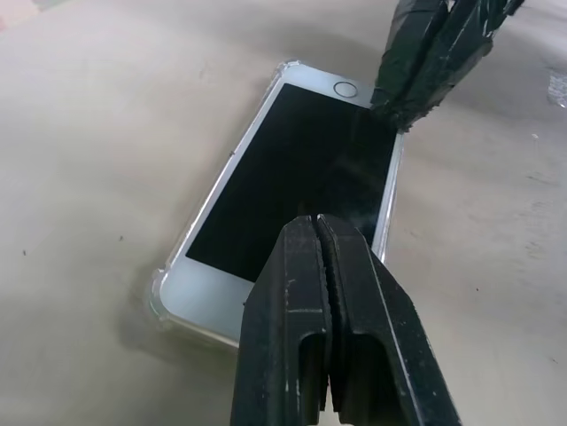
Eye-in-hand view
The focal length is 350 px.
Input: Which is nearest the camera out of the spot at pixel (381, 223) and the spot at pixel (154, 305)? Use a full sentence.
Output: Measured from the camera, the closer of the spot at pixel (381, 223) and the spot at pixel (154, 305) is the spot at pixel (154, 305).
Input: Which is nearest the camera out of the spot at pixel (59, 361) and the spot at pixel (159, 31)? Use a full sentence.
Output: Measured from the camera, the closer of the spot at pixel (59, 361) and the spot at pixel (159, 31) is the spot at pixel (59, 361).
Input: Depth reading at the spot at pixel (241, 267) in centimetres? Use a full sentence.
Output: Measured from the camera, the spot at pixel (241, 267) is 9.6 cm away.
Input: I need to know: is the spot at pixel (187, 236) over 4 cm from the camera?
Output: yes
